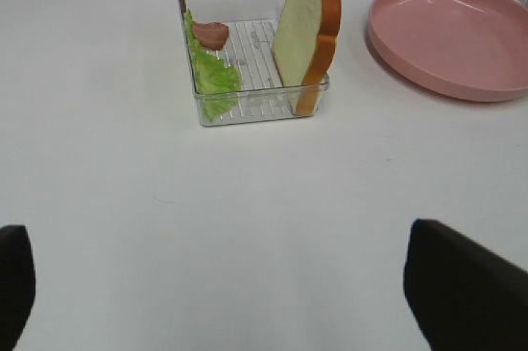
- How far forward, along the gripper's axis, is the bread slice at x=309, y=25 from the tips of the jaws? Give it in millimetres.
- 344 millimetres
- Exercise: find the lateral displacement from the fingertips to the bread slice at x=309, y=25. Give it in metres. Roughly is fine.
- right 0.09 metres
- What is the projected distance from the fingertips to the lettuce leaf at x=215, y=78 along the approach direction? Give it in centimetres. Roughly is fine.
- 40 centimetres
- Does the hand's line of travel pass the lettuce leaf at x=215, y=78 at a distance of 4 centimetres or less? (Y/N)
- N
